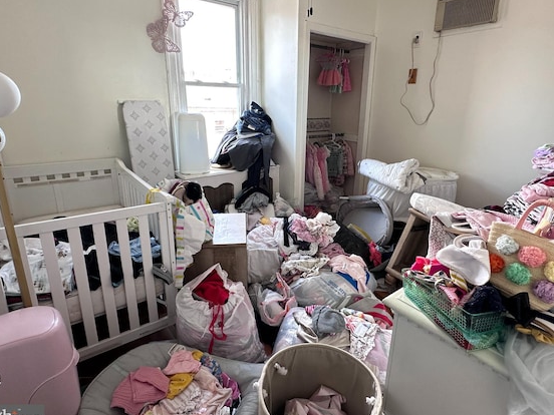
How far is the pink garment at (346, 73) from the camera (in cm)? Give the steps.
Edge pixels: (346, 58), (346, 92)
True size ~ 37.5 cm
Size in the image = 92 - 58 = 34 px
Focal length ~ 310 px
Distance = focal length * true size / size in the image = 310 * 37.5 / 34 = 341.9 cm
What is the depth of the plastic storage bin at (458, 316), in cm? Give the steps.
Edge pixels: (407, 269), (495, 345)
True size ~ 35.1 cm
Size in the image = sqrt((495 - 407)**2 + (345 - 269)**2) = 116 px
Distance = focal length * true size / size in the image = 310 * 35.1 / 116 = 93.8 cm
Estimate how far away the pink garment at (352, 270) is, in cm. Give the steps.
Edge pixels: (329, 259), (369, 290)
True size ~ 33.3 cm
Size in the image = sqrt((369 - 329)**2 + (290 - 259)**2) = 51 px
Distance = focal length * true size / size in the image = 310 * 33.3 / 51 = 202.4 cm
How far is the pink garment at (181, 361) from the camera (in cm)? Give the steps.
Edge pixels: (162, 370), (200, 366)
True size ~ 16.4 cm
Size in the image = sqrt((200 - 162)**2 + (370 - 366)**2) = 38 px
Distance = focal length * true size / size in the image = 310 * 16.4 / 38 = 133.8 cm
